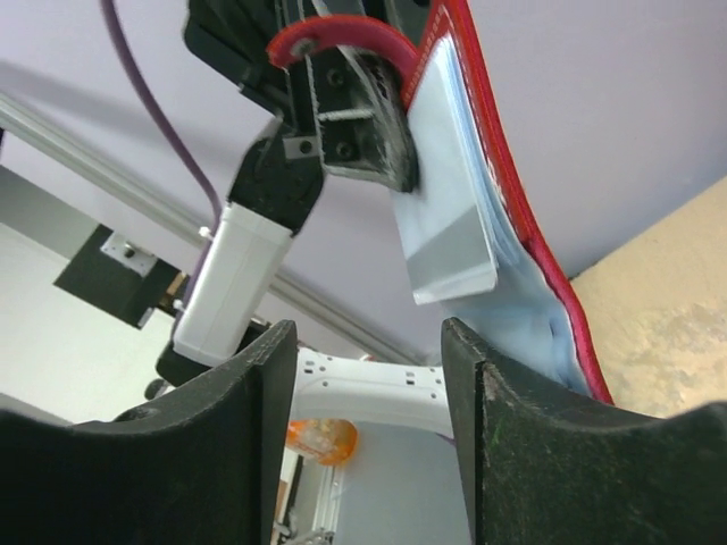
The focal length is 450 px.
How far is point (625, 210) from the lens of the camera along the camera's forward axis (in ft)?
2.024

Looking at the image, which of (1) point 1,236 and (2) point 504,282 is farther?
(1) point 1,236

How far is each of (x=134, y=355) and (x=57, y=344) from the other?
0.396m

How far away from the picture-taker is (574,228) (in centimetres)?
65.1

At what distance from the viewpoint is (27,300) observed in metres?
2.452

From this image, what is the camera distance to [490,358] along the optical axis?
10.4 cm

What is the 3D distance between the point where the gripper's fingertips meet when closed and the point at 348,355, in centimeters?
70.5

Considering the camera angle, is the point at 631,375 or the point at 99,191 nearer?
the point at 631,375

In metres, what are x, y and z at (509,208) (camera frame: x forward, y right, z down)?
(0.096, 0.030, -0.015)

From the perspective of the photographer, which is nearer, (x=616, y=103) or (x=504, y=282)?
(x=504, y=282)

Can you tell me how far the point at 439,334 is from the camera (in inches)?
32.28

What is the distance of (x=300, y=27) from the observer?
0.134 metres

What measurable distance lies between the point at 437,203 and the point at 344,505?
2.678ft

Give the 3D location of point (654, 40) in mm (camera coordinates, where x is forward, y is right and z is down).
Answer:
(488, 315, -264)

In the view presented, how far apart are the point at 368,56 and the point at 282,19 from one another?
7.3 centimetres

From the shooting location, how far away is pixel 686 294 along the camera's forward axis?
0.495m

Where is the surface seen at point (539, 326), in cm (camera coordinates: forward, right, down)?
(10.7, 4.0, 1.1)

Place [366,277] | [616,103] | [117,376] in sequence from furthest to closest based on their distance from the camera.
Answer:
[117,376] > [366,277] > [616,103]

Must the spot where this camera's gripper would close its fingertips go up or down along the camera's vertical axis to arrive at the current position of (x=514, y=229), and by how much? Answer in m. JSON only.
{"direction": "up", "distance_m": 0.026}

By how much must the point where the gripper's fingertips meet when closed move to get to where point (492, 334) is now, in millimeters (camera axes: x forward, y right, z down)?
(-22, 36, 0)

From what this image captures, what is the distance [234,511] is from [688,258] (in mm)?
596

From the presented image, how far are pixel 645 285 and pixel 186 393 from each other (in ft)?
1.959

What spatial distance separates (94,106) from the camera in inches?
24.16

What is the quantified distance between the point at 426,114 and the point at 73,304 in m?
3.043

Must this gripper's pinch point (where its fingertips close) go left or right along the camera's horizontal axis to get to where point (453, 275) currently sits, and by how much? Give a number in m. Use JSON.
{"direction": "right", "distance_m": 0.025}

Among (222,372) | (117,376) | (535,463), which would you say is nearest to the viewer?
(535,463)

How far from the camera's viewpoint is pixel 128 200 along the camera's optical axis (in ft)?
2.218
